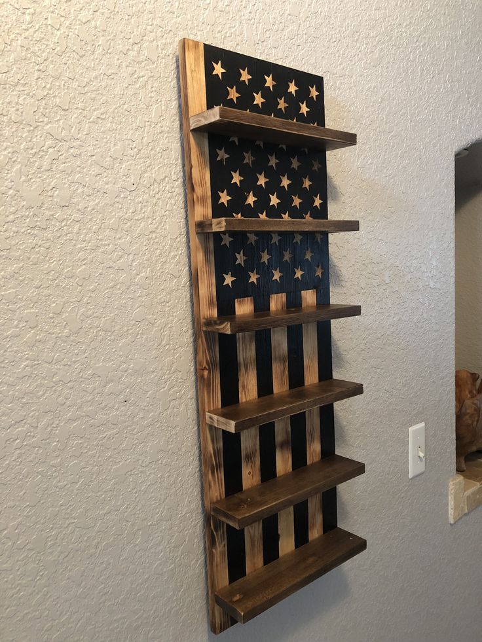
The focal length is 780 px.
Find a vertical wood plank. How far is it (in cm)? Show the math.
Location: (206, 309)
Opposite edges: (192, 43), (220, 629)
Apparent span = sqrt((220 - 192)^2 + (629 - 43)^2) = 587 px
Actual span: about 88.2 cm
Depth = focal length * actual span / apparent span = 780 * 88.2 / 587 = 117.2 cm
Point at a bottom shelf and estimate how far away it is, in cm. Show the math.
Location: (287, 574)
Opposite edges: (222, 608), (361, 537)
Apparent span = sqrt((361 - 222)^2 + (608 - 537)^2) = 156 px
Actual span: about 24.8 cm
Depth = focal length * actual span / apparent span = 780 * 24.8 / 156 = 124.0 cm
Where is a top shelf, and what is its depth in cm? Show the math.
Location: (270, 129)
Opposite edges: (191, 117), (355, 142)
Apparent span = sqrt((355 - 191)^2 + (142 - 117)^2) = 166 px
Actual span: about 24.4 cm
Depth = focal length * actual span / apparent span = 780 * 24.4 / 166 = 114.7 cm
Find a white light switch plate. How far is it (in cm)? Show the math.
Location: (416, 450)
Opposite edges: (415, 476), (418, 423)
Apparent span = sqrt((418 - 415)^2 + (476 - 423)^2) = 53 px
Actual span: about 10.8 cm
Depth = focal length * actual span / apparent span = 780 * 10.8 / 53 = 158.9 cm
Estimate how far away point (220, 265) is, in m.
1.183
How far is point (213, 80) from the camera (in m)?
1.147
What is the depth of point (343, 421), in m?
1.433
